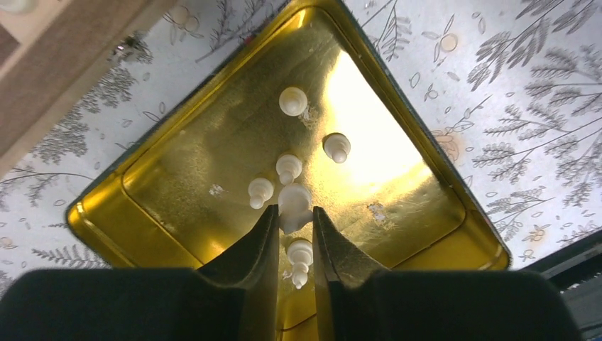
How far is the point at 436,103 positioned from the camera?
0.18 metres

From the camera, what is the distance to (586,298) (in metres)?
0.23

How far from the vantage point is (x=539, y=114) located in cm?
18.1

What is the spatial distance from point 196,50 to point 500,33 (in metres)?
0.17

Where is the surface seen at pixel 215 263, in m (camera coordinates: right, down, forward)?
(-0.023, 0.023, 0.079)

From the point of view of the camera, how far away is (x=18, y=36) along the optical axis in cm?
15.1

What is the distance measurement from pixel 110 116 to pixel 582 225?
1.049ft

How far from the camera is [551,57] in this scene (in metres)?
0.17

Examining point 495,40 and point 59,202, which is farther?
point 59,202

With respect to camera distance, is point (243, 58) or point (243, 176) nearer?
point (243, 58)

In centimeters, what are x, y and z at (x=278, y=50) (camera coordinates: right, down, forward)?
(-1.3, -6.8, 16.9)

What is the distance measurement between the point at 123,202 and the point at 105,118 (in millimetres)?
54

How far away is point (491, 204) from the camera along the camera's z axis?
0.20 m

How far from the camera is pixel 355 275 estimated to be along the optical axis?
2.73 inches

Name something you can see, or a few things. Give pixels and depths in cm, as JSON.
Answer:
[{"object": "glossy gold tin", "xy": [214, 142], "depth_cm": 18.9}]

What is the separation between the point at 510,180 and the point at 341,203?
0.361 feet

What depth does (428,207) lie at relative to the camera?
200mm

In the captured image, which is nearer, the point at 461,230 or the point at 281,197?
the point at 281,197
